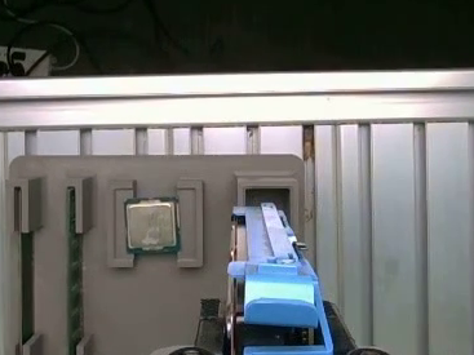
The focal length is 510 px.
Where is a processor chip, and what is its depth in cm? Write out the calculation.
Location: (151, 217)
Endpoints: (152, 199), (152, 252)
Span in the image = 252 - 199 = 53 px
Real span ≈ 3.6 cm
Depth = focal length * real span / span in the image = 510 * 3.6 / 53 = 34.6 cm
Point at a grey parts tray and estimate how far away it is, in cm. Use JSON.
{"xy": [91, 298], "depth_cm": 35.6}
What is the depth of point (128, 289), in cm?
35.6
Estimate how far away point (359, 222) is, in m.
0.368
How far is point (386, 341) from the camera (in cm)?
36.7
